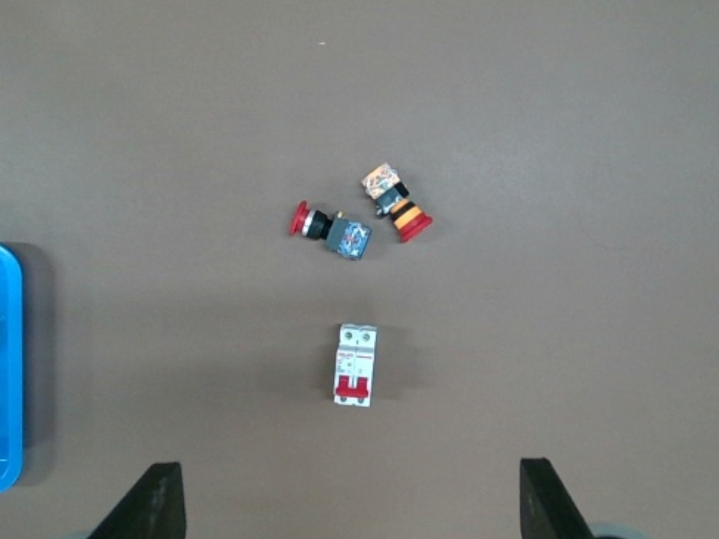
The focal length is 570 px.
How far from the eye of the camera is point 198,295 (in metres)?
0.609

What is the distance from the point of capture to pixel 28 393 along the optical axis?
628 millimetres

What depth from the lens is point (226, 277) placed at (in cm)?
60.6

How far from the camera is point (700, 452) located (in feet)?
1.948

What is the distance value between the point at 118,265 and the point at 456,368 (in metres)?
0.372

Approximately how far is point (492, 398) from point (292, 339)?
0.222 m

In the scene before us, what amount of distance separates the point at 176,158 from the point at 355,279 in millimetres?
224

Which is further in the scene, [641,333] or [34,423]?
[34,423]

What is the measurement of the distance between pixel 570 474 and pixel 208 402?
0.397 m

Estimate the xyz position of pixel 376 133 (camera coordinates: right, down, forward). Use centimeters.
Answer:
(1.8, -14.0, 58.6)

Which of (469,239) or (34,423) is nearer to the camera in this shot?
(469,239)

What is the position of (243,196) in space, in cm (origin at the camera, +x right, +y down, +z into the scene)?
(-12.0, -7.6, 59.8)

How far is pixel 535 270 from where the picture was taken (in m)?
0.588

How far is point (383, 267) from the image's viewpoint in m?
0.597

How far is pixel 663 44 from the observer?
56.2cm

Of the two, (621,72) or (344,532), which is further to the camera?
(344,532)

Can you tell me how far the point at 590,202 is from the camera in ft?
1.901

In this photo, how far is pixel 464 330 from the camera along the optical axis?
23.52 inches

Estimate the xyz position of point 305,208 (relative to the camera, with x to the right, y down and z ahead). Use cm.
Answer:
(-5.3, -6.1, 57.2)

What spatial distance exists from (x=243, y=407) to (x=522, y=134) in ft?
1.343

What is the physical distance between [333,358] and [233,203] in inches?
7.59
